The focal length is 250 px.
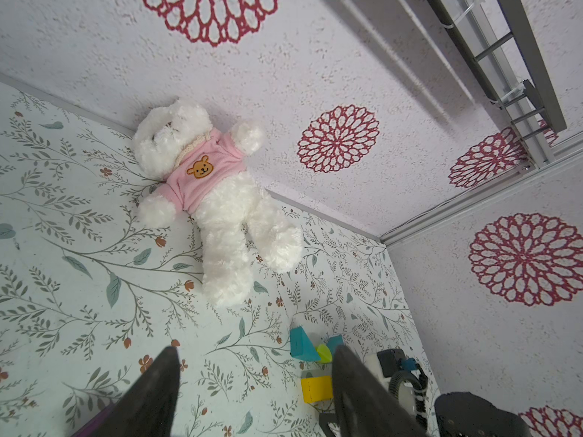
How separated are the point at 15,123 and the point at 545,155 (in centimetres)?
97.2

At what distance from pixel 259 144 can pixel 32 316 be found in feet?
1.053

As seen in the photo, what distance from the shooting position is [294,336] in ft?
1.381

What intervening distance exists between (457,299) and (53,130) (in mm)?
940

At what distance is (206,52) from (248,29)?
6.9 centimetres

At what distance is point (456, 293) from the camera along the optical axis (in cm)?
74.0

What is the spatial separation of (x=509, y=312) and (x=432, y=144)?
42.2cm

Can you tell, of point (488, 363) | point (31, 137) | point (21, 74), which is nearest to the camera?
point (31, 137)

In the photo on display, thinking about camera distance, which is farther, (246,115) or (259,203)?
(246,115)

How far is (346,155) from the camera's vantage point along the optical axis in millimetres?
569

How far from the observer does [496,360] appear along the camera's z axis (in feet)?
2.156

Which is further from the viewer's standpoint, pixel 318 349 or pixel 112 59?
pixel 318 349

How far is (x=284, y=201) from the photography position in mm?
596

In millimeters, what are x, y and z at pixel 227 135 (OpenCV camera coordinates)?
(-101, -120, 372)

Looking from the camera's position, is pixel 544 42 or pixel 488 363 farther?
pixel 488 363

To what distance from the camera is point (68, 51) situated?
1.018 ft

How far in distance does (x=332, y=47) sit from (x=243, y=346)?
44.2cm

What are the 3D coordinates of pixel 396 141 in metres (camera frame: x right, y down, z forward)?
(0.218, -0.154, 0.563)

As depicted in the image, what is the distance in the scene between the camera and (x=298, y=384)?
0.395 metres

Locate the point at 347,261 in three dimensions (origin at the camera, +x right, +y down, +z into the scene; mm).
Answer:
(135, 102, 650)

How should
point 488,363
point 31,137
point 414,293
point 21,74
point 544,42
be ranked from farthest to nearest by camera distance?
point 414,293 > point 488,363 > point 544,42 > point 21,74 > point 31,137

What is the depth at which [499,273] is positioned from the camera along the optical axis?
690 mm

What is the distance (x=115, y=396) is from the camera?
23.8 centimetres
